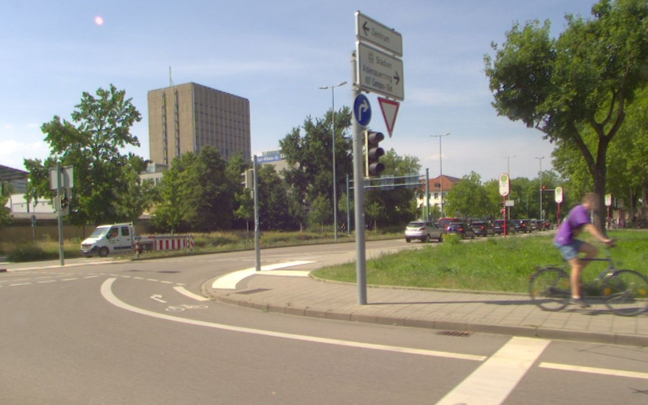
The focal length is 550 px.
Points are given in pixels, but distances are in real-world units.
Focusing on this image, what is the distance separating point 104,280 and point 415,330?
10.4m

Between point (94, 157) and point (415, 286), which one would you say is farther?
point (94, 157)

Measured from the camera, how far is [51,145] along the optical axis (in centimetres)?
5373

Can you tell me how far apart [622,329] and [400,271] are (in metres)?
7.01

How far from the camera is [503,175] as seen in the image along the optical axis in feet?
100

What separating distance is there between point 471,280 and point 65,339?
342 inches

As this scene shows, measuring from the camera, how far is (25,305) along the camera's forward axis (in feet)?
37.0

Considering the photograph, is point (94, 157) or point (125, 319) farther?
point (94, 157)

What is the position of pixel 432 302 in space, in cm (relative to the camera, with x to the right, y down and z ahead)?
(203, 183, 1047)

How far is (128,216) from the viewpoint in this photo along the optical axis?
4952 cm

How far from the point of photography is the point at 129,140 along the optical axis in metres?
52.8

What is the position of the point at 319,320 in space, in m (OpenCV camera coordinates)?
(-0.09, 2.01, 9.65)

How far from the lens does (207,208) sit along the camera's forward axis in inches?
2603

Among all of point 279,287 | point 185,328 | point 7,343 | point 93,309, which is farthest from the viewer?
point 279,287

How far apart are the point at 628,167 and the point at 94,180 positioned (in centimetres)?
4747

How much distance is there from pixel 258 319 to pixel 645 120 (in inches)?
1722

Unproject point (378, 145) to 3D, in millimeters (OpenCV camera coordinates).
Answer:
(1002, -1008, 10416)

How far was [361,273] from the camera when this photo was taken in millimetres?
14078

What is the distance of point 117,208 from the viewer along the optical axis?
48.3 meters

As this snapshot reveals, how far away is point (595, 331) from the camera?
7.83m

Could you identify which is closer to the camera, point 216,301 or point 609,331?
point 609,331

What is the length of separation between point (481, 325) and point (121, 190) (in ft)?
150

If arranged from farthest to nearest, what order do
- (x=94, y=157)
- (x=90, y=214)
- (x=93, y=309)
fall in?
1. (x=94, y=157)
2. (x=90, y=214)
3. (x=93, y=309)
